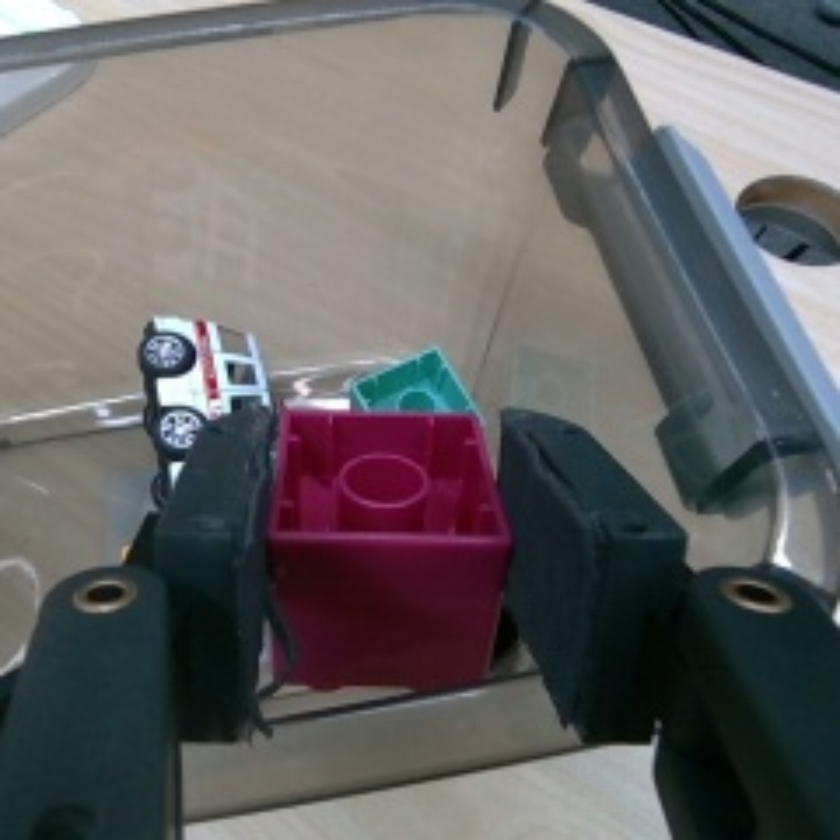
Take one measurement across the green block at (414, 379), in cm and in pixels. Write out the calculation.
Real span ≈ 3.2 cm
Endpoints: (358, 379), (460, 379)
Apparent span = 460 - 358 = 102 px
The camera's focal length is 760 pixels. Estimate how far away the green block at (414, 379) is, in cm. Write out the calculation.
Distance from the camera = focal length × real span / apparent span = 760 × 3.2 / 102 = 23.8 cm
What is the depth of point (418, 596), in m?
0.10
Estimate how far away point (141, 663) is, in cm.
6.0
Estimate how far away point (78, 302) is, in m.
0.25
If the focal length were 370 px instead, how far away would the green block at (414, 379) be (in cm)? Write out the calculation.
Distance from the camera = focal length × real span / apparent span = 370 × 3.2 / 102 = 11.6 cm
